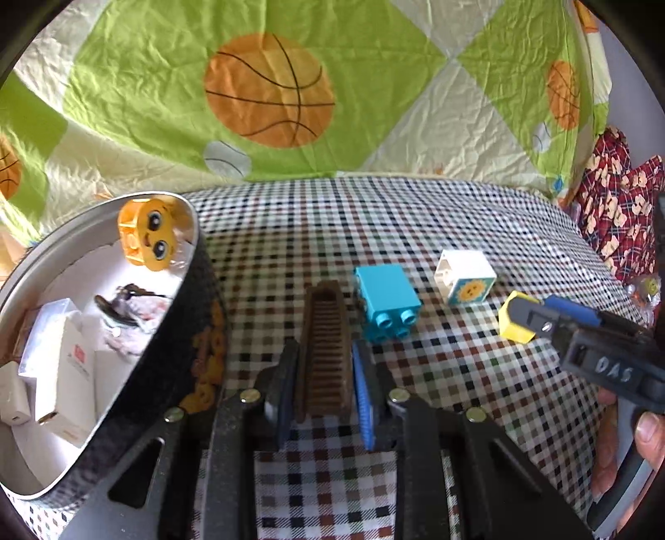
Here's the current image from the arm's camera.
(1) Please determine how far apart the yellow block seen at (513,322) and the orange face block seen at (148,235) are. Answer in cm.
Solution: About 27.5 centimeters
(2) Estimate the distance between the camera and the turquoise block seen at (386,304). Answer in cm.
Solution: About 14.2 centimeters
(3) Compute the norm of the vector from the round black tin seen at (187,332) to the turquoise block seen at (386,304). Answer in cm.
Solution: About 10.5 centimeters
